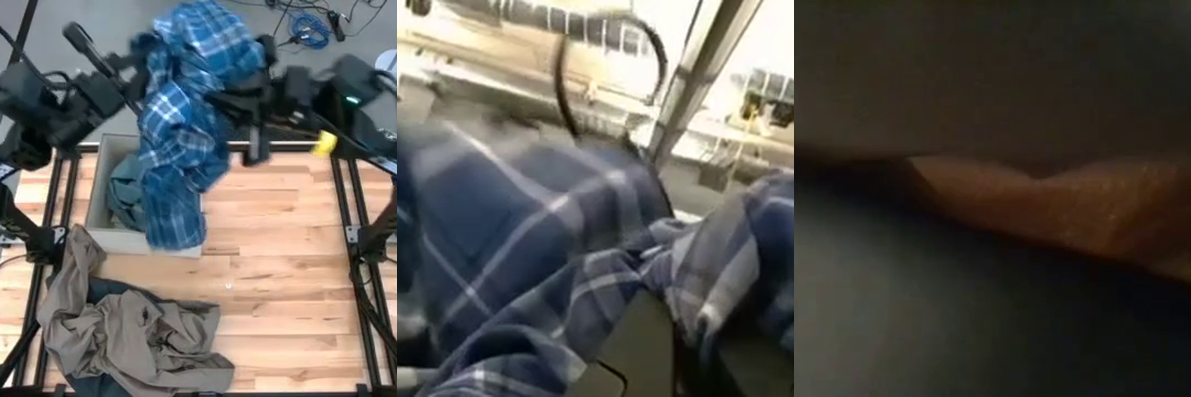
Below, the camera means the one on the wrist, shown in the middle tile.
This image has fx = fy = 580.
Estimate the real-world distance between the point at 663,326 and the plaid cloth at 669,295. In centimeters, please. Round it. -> Estimated: 1 cm.
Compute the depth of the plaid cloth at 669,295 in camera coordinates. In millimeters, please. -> Roughly 96 mm from the viewpoint.
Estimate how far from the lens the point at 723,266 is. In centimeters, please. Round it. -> It's roughly 9 cm from the lens.
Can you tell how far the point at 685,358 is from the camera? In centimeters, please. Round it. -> The camera is 9 cm from the point at 685,358.
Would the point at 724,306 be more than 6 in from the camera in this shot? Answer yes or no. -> no
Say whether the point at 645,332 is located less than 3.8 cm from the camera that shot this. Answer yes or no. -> no
